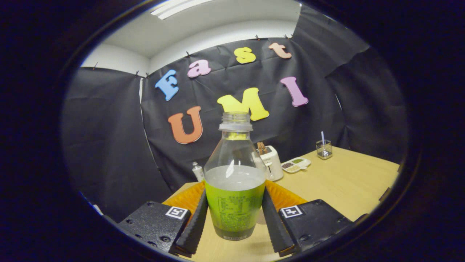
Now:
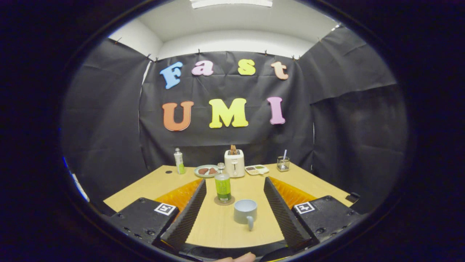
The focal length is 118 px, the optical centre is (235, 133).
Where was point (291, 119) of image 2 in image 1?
[313, 97]
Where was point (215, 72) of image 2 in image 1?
[213, 68]
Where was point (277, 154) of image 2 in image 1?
[311, 140]
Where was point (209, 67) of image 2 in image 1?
[205, 65]
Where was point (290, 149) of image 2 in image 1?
[324, 131]
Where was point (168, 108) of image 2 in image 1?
[175, 121]
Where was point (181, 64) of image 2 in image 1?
[174, 72]
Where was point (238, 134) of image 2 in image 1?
[261, 128]
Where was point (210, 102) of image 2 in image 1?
[219, 100]
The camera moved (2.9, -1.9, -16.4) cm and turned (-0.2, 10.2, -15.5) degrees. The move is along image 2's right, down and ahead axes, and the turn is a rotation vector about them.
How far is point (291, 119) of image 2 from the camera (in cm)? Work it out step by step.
Match in image 1: (313, 97)
Lens distortion: too large to triangulate
Depth by eye ≈ 107.4 cm
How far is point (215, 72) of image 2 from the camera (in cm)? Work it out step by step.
Match in image 1: (213, 68)
Lens distortion: too large to triangulate
Depth by eye ≈ 101.8 cm
